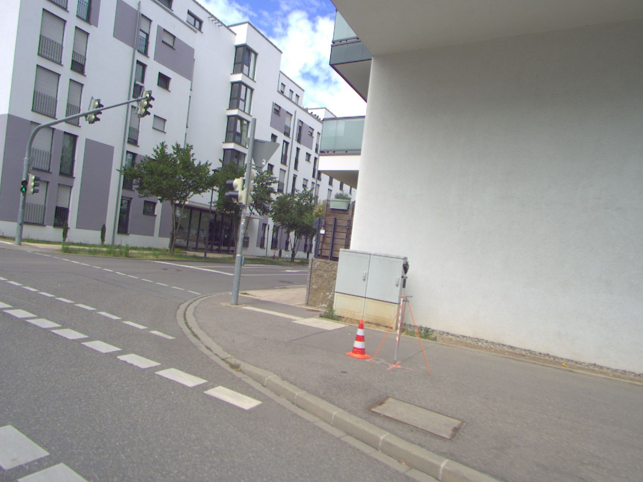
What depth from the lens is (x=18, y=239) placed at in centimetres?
1712

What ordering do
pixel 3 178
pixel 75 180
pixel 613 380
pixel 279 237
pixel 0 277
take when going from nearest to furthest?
pixel 613 380, pixel 0 277, pixel 3 178, pixel 75 180, pixel 279 237

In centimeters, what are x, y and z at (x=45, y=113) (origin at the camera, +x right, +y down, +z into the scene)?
(-1493, -661, 2102)

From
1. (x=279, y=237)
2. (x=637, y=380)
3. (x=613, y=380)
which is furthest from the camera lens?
(x=279, y=237)

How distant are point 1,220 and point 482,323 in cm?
2258

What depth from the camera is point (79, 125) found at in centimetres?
2255

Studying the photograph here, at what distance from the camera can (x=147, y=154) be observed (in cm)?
2666

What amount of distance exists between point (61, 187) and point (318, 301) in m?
19.3

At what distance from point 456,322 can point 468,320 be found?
0.25 m

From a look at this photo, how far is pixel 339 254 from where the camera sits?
33.9ft

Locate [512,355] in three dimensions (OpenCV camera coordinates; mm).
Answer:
(3568, 2066, 7525)

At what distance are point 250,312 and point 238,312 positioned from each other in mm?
262

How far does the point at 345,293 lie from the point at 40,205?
66.3 ft

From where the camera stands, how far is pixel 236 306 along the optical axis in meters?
9.01

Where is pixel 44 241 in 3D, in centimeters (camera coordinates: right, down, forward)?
(-1444, 0, 2007)

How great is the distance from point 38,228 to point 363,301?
20431 millimetres

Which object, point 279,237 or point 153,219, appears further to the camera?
point 279,237

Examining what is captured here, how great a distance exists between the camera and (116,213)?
81.5 ft

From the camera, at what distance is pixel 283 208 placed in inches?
1288

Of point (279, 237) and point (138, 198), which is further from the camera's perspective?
point (279, 237)

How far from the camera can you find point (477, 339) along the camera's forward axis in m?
8.51

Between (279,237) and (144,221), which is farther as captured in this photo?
(279,237)

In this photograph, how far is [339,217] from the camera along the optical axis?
10440 millimetres
